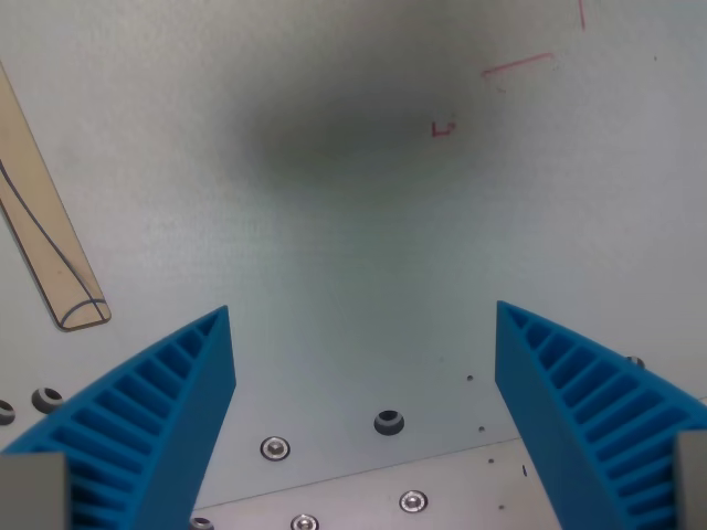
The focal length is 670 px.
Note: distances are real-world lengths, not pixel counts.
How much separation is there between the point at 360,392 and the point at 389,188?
124 millimetres

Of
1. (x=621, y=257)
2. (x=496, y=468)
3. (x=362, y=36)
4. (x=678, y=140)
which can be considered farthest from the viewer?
(x=496, y=468)

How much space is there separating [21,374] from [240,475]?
0.139 metres

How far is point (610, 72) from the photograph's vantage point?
0.323 metres

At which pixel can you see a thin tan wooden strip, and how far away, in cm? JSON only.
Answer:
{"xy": [39, 216], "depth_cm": 34.5}

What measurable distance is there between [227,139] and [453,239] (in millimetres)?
127

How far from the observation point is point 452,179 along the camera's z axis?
0.342 metres

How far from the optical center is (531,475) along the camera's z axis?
0.414 metres

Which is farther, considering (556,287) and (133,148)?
(556,287)

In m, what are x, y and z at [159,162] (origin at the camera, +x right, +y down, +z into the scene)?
(-0.097, -0.058, 0.335)

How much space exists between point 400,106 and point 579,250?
124 millimetres

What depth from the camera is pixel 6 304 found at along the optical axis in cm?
36.4

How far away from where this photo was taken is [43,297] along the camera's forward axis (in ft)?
1.192

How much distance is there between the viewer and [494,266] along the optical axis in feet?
1.188

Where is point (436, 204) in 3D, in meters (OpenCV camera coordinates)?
(0.042, -0.039, 0.347)

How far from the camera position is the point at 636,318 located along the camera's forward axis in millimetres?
377

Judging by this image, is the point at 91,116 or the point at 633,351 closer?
the point at 91,116

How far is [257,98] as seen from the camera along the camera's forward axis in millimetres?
323
